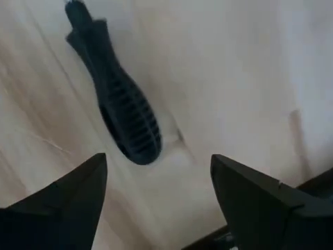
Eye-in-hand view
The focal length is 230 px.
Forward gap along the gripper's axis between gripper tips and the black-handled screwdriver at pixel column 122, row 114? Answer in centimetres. The black-handled screwdriver at pixel column 122, row 114 is 2 centimetres ahead.
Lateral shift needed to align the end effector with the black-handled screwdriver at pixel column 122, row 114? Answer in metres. 0.02 metres to the left, approximately.
